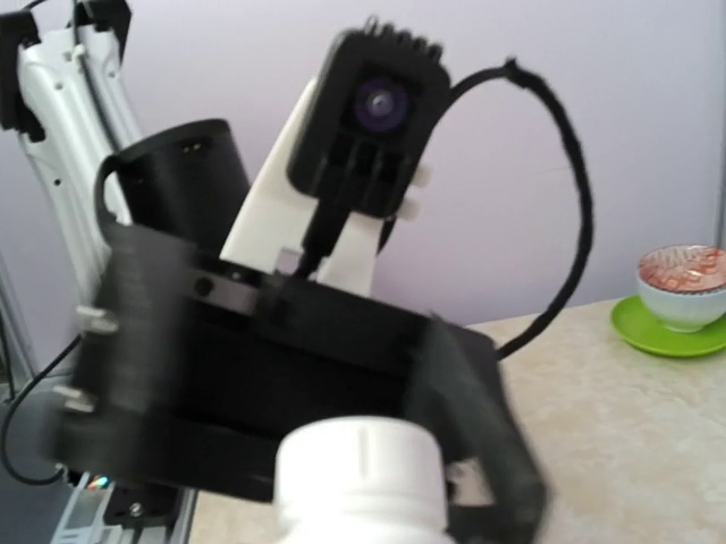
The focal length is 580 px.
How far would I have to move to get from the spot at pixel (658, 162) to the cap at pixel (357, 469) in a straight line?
30.7 in
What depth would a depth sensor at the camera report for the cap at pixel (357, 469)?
3.4 in
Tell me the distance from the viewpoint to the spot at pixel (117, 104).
12.9 in
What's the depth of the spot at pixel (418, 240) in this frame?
29.0 in
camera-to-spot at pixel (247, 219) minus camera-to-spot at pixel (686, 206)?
-22.5 in
